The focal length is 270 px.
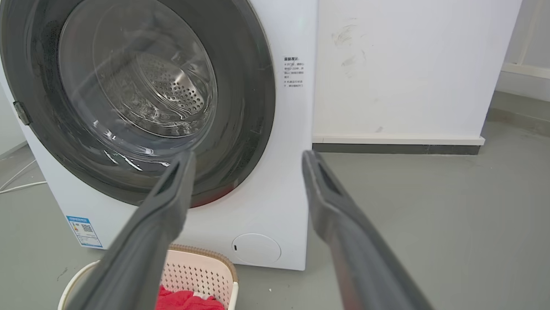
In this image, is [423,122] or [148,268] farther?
[423,122]

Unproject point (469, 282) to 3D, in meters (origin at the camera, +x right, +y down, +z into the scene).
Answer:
(0.449, 0.294, 0.681)

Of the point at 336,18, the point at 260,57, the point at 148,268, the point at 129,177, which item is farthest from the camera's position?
the point at 336,18

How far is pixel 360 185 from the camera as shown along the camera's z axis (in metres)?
0.99

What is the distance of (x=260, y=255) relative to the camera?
653mm

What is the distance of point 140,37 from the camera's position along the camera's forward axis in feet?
1.44

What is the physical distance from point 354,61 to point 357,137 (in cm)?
29.8

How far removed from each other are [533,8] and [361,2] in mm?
940

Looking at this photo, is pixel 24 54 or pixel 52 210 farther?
pixel 52 210

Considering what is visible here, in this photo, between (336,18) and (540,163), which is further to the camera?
(540,163)

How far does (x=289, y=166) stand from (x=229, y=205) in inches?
6.38

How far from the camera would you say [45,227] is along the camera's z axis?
2.661 feet

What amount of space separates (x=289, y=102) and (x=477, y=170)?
94.0cm

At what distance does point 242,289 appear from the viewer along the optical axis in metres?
0.66

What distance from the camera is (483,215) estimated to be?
0.86 metres

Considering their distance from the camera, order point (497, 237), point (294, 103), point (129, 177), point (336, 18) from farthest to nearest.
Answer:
1. point (336, 18)
2. point (497, 237)
3. point (129, 177)
4. point (294, 103)

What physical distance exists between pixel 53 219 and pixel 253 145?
2.785ft

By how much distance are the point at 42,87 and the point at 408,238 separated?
3.059ft

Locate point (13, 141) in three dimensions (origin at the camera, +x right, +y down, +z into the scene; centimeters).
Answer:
(-121.1, -6.0, 110.9)

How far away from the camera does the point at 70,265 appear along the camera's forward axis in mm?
694

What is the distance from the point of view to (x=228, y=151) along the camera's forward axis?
46.7 centimetres

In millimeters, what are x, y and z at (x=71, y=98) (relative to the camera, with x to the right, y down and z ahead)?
(-399, -111, 485)

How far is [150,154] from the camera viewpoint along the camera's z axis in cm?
54.4
